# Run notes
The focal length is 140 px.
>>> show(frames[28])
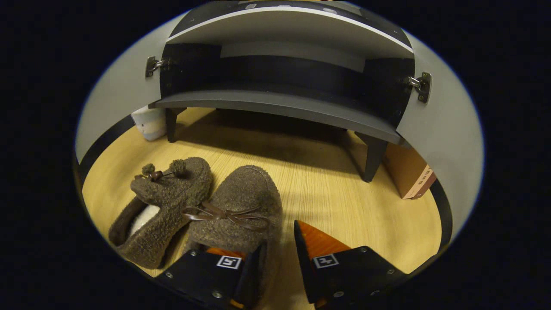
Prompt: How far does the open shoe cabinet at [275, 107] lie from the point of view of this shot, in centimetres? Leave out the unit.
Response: 19.3

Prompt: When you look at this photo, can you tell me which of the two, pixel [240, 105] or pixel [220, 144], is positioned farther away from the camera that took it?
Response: pixel [220, 144]

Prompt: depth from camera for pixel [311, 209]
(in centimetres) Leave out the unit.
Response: 18.7

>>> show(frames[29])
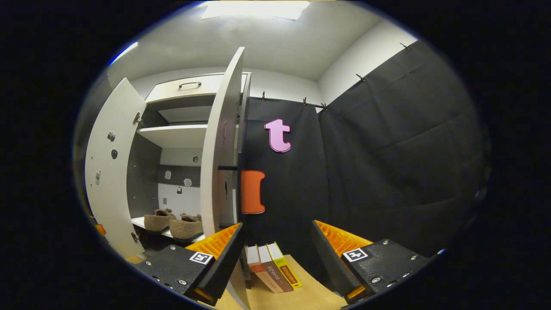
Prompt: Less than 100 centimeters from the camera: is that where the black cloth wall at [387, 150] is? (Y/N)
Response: Y

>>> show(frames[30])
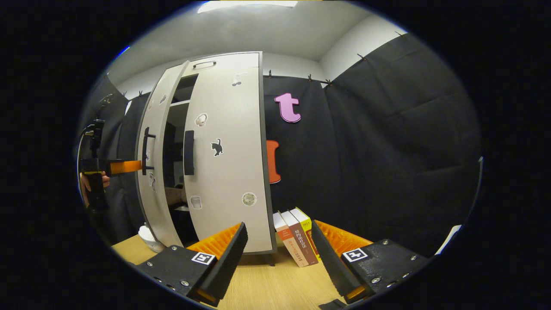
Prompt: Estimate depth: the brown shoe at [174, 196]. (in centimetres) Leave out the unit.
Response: 35.4

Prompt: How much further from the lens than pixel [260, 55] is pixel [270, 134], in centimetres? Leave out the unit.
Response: 44.3

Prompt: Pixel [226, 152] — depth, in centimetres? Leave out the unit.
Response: 39.3

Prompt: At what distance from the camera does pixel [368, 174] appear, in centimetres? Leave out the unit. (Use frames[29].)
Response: 62.7

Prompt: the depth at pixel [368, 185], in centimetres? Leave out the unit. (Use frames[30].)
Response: 69.6

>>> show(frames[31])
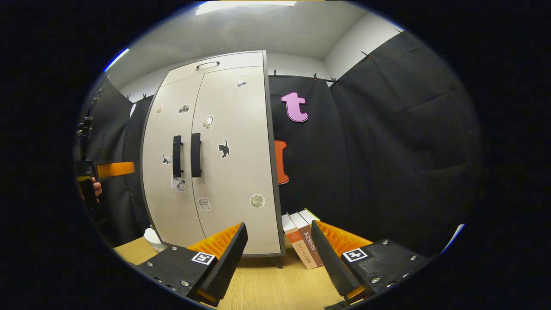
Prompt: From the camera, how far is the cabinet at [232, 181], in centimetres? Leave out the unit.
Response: 37.9

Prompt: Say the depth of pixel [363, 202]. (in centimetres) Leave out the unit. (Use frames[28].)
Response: 20.0

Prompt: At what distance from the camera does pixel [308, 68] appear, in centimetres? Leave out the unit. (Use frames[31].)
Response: 158.5

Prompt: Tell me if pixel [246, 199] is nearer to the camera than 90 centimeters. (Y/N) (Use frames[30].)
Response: Y

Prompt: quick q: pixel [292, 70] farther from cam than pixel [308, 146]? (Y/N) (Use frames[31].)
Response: Y

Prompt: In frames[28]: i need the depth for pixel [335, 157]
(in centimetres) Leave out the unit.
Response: 29.4

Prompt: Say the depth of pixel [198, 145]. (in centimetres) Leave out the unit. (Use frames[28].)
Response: 27.7

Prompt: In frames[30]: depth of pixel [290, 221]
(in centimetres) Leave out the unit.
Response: 45.3

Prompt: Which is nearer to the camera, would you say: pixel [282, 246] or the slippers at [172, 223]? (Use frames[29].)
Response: slippers at [172, 223]

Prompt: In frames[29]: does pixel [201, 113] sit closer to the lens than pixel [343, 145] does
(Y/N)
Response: Y

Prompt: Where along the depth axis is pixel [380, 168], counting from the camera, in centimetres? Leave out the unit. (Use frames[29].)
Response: 56.1

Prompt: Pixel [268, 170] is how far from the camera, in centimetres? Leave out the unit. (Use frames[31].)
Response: 39.7

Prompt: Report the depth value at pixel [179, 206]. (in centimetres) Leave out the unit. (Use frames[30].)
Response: 36.5

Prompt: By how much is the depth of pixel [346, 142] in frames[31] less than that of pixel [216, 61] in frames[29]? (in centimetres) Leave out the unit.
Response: 49.3

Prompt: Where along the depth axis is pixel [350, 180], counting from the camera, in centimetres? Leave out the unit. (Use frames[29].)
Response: 74.3

